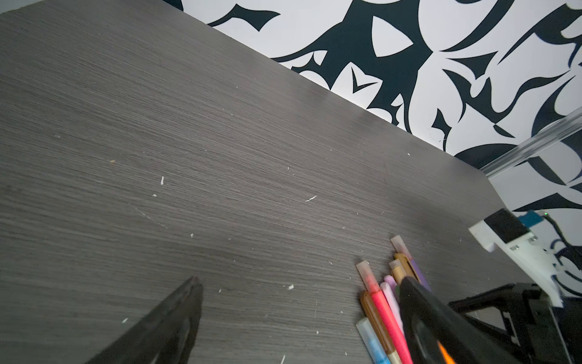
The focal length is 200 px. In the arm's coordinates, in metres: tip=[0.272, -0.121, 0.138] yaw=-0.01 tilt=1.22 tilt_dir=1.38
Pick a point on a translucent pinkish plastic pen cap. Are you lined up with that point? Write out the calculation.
Translucent pinkish plastic pen cap: at (372, 287)
Spot straight below the gripper: (233, 326)
Offset right in the picture ≈ 0.161 m
Offset up in the picture ≈ 0.042 m
Picture right, in the arm's axes = (cos(yaw), sin(yaw)) = (cos(-0.01), sin(-0.01)) = (1.000, -0.010)
Picture up, in the arm's axes = (-sin(yaw), cos(yaw)) = (0.010, 1.000)
Move = offset right × picture right + offset up × picture up = 0.161 × (1.000, -0.010) + 0.042 × (0.010, 1.000) = (0.161, 0.040) m
Target = tip + move = (0.272, -0.121) + (0.161, 0.040) = (0.433, -0.081) m
Length of the move = √(0.161² + 0.040²) = 0.166 m
Lined up (within 0.02 m)? 0.166 ≥ 0.02, so no
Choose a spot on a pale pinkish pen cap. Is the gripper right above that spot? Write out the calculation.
Pale pinkish pen cap: at (401, 248)
Spot straight below the gripper: (233, 326)
Offset right in the picture ≈ 0.237 m
Offset up in the picture ≈ 0.101 m
Picture right, in the arm's axes = (cos(yaw), sin(yaw)) = (cos(-0.01), sin(-0.01)) = (1.000, -0.010)
Picture up, in the arm's axes = (-sin(yaw), cos(yaw)) = (0.010, 1.000)
Move = offset right × picture right + offset up × picture up = 0.237 × (1.000, -0.010) + 0.101 × (0.010, 1.000) = (0.238, 0.099) m
Target = tip + move = (0.272, -0.121) + (0.238, 0.099) = (0.510, -0.022) m
Length of the move = √(0.238² + 0.099²) = 0.258 m
Lined up (within 0.02 m)? 0.258 ≥ 0.02, so no
